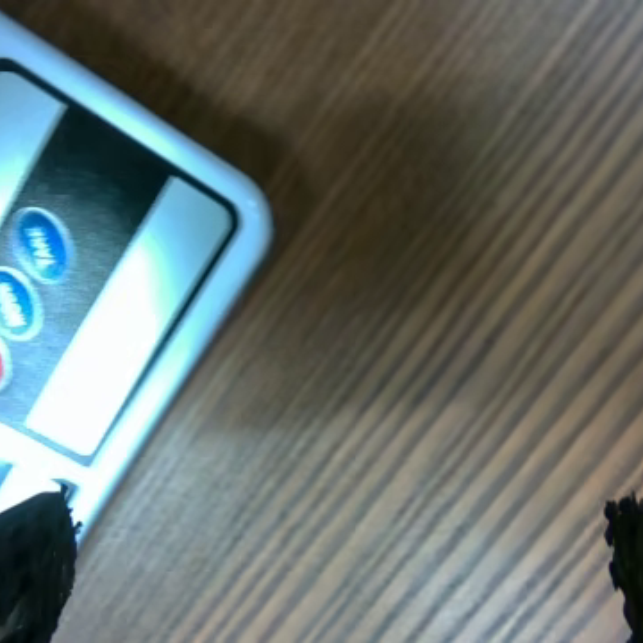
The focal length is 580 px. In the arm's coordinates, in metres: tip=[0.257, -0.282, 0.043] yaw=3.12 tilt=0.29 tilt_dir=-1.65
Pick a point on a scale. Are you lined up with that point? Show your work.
Scale: at (27, 238)
Spot straight below the gripper: (350, 421)
Offset right in the image ≈ -0.065 m
Offset up in the image ≈ 0.046 m
Image right, in the arm's axes = (cos(yaw), sin(yaw)) = (cos(3.12), sin(3.12)) = (-1.000, 0.022)
Image up, in the arm's axes = (-sin(yaw), cos(yaw)) = (-0.022, -1.000)
Move = offset right × image right + offset up × image up = -0.065 × (-1.000, 0.022) + 0.046 × (-0.022, -1.000) = (0.064, -0.047) m
Goal = tip + move = (0.257, -0.282) + (0.064, -0.047) = (0.321, -0.329) m
Length of the move = √(0.064² + (-0.047)²) = 0.079 m
Lined up (within 0.02 m)? 0.079 ≥ 0.02, so no
